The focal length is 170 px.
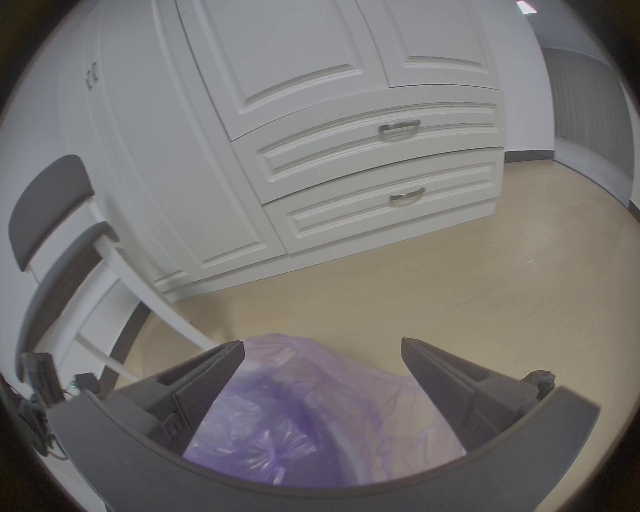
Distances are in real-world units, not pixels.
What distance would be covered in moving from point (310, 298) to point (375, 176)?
38.3 centimetres

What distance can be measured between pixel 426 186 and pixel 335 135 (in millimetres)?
287

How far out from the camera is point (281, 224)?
0.50 meters

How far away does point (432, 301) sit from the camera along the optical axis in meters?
0.36

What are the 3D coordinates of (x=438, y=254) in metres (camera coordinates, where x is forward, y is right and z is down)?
(0.457, 0.353, -0.007)

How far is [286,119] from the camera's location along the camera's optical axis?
0.32 m

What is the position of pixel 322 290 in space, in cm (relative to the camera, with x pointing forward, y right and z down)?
(50.7, 0.6, 10.2)

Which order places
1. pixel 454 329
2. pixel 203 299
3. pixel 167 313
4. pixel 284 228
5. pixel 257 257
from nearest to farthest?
1. pixel 167 313
2. pixel 454 329
3. pixel 284 228
4. pixel 257 257
5. pixel 203 299

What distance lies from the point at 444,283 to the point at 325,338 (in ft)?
1.08

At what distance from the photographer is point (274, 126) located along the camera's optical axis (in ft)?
1.09

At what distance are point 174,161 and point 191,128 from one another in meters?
0.11

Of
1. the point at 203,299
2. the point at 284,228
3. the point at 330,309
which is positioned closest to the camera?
the point at 330,309

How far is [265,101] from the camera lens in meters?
0.30

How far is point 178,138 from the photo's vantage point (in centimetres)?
31.6

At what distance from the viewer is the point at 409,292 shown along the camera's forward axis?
1.319 ft

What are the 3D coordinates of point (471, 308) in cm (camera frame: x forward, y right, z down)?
(30.5, 34.3, 11.7)

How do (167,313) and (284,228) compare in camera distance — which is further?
(284,228)

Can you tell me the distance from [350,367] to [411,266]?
1.043ft

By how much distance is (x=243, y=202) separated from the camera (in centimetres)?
44.6

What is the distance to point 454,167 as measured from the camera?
0.39 meters

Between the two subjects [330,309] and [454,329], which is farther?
[330,309]

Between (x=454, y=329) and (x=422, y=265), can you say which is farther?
(x=422, y=265)

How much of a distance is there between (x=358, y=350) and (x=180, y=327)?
1.213 feet
